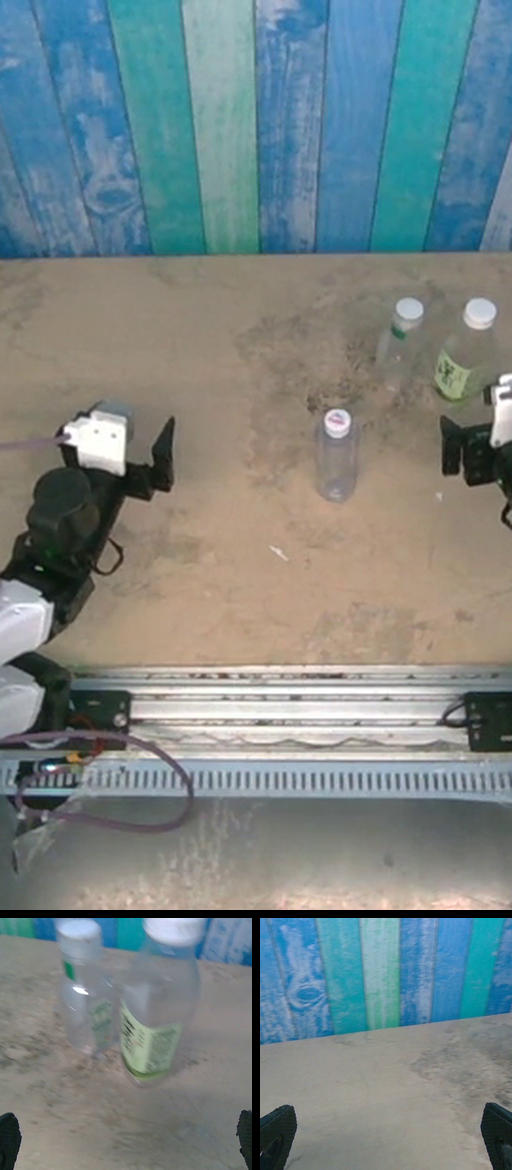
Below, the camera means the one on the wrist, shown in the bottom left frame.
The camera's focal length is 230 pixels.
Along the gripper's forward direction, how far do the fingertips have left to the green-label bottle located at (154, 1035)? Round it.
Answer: 4 in
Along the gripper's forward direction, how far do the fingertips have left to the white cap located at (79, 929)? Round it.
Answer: 6 in
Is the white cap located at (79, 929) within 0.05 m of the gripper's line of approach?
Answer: no
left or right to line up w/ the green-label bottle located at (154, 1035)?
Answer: right
